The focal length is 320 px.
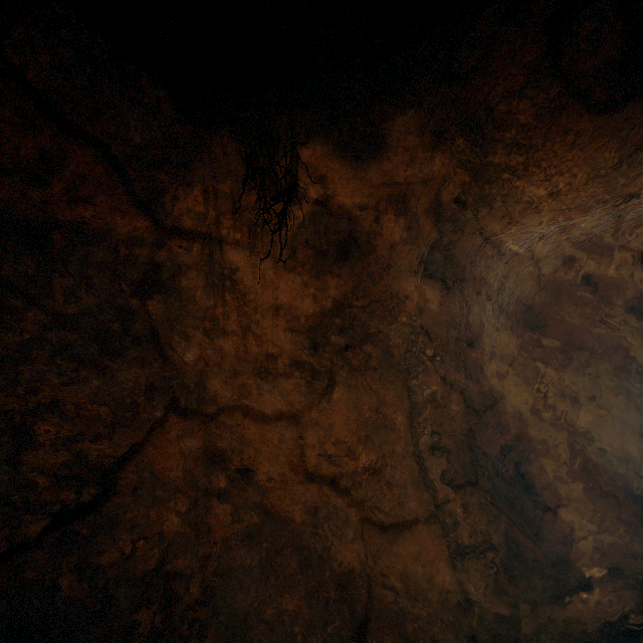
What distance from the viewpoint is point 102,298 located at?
241 cm

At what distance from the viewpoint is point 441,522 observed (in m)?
4.09

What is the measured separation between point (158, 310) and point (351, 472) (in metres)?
2.33

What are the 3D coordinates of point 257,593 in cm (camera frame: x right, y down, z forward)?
(-52, 220, 260)

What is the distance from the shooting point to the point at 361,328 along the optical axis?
3701mm

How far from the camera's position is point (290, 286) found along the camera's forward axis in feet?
10.8

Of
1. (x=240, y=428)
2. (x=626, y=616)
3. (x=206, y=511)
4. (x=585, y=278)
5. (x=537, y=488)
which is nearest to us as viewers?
(x=206, y=511)

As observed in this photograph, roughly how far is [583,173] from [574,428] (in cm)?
499

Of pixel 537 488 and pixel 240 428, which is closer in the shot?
pixel 240 428

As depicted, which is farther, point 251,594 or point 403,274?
point 403,274

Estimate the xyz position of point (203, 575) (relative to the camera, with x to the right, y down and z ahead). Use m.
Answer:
(-0.90, 1.93, 2.45)

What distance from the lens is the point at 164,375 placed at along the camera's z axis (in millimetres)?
2508

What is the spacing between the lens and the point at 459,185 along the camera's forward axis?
3180mm

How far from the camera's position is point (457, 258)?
180 inches

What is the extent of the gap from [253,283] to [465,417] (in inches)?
143

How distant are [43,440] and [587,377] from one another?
30.8 ft

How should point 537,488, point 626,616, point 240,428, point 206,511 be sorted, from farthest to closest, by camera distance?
point 537,488 → point 626,616 → point 240,428 → point 206,511

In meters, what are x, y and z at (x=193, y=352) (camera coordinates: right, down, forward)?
(-1.10, 0.26, 2.76)

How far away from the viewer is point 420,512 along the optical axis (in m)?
3.56

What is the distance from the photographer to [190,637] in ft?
7.50

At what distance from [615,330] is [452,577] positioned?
7264 millimetres

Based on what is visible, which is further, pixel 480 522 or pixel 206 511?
pixel 480 522

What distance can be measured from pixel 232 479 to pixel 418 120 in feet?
11.6
